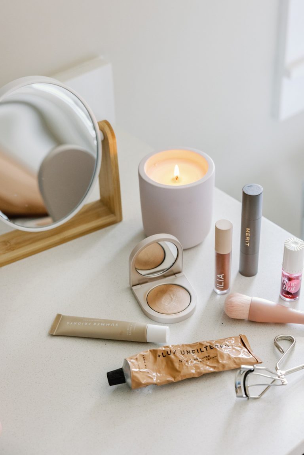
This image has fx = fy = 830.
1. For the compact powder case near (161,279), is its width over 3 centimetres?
yes
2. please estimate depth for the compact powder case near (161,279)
94 centimetres
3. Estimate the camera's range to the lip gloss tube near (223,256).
90 centimetres
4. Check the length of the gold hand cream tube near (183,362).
15 centimetres
